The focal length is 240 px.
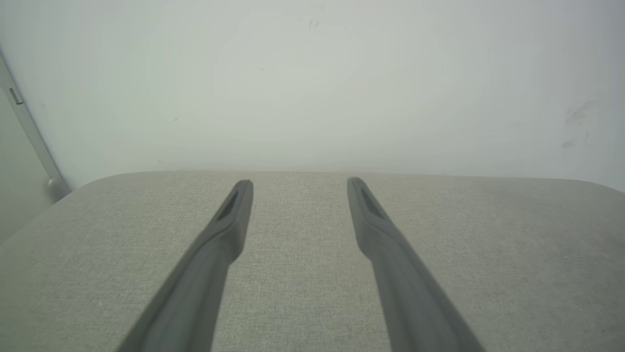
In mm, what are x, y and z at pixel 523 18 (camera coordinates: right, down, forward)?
(456, -320, 493)

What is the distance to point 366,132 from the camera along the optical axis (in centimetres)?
60.5

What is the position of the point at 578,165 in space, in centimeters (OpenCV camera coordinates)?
(80.0, -0.6, 67.9)

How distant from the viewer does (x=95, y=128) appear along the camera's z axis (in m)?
0.581

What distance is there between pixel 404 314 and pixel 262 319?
0.630 ft

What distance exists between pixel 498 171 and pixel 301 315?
73.0 centimetres

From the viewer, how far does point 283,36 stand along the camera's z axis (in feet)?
1.627

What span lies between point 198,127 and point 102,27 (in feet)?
0.883

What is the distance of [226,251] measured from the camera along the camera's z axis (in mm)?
77

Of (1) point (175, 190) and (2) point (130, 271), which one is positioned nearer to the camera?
(2) point (130, 271)

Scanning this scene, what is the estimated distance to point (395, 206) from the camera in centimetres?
36.2

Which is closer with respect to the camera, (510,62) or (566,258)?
(566,258)

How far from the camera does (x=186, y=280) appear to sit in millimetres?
61

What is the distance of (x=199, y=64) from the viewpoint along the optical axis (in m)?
0.516

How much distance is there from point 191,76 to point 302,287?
501mm

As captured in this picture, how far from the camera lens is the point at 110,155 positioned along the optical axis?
0.618 metres

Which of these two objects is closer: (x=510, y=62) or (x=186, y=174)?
(x=186, y=174)
